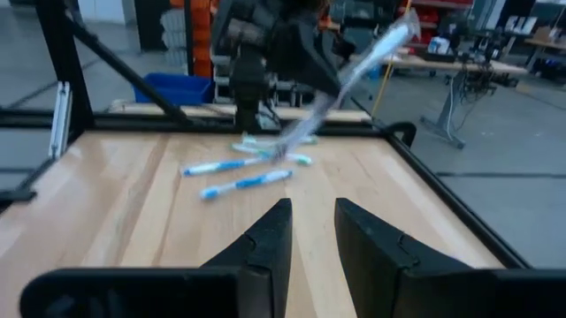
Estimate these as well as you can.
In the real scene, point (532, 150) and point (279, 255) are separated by 379.1 cm, point to point.
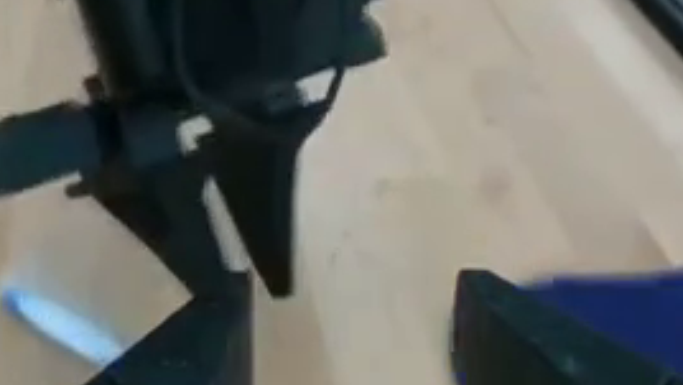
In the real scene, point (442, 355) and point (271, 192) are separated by 11.3 cm, point to point.
